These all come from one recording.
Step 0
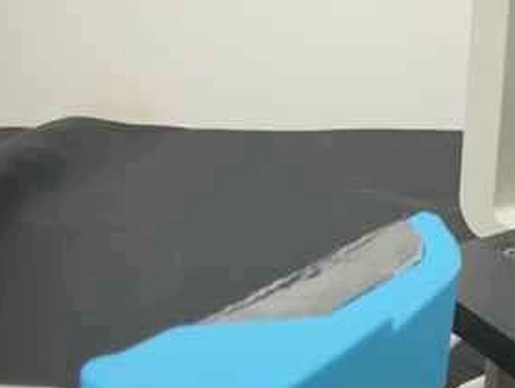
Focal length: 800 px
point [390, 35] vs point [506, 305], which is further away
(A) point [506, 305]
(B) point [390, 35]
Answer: B
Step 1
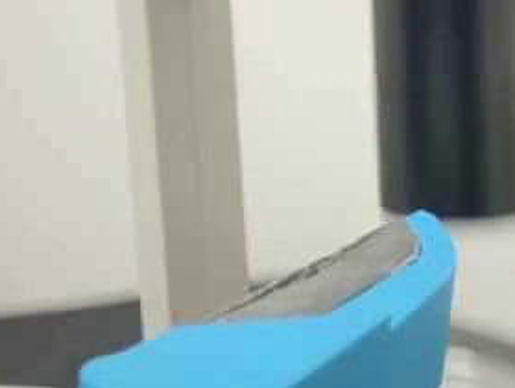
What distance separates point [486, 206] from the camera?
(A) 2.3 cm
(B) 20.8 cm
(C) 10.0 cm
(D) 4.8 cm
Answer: B
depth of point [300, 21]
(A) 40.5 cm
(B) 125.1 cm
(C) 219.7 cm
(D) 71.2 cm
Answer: D
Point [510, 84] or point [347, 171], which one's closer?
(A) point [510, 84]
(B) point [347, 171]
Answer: A
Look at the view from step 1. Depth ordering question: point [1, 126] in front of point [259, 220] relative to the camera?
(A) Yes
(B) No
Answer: B
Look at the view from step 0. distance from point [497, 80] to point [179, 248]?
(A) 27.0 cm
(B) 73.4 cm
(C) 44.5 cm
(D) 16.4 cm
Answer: C
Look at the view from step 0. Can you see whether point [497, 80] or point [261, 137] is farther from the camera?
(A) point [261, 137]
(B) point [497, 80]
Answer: A
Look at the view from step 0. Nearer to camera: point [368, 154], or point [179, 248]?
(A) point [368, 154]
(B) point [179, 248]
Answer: B
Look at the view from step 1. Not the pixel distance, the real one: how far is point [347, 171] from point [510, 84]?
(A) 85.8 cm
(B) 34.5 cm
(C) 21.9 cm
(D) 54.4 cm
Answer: D
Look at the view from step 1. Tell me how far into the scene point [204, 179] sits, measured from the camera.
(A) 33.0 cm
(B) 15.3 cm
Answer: A
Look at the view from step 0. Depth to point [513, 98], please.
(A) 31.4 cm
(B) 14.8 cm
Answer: A
